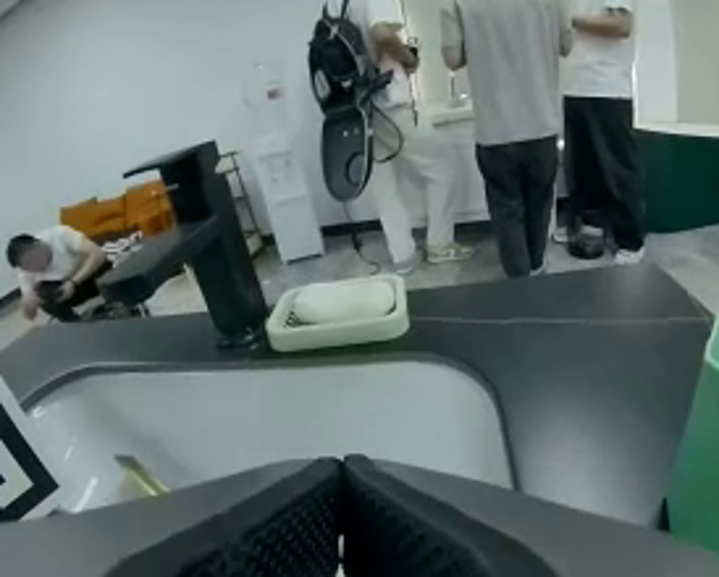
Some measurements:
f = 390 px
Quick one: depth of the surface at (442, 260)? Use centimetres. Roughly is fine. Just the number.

246

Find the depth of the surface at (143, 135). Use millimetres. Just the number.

3232

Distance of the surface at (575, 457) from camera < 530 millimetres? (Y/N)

Y.

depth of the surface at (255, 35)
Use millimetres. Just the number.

2728

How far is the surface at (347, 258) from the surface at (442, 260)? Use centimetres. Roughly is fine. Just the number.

75

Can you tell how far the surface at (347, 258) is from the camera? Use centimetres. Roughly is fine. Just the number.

289

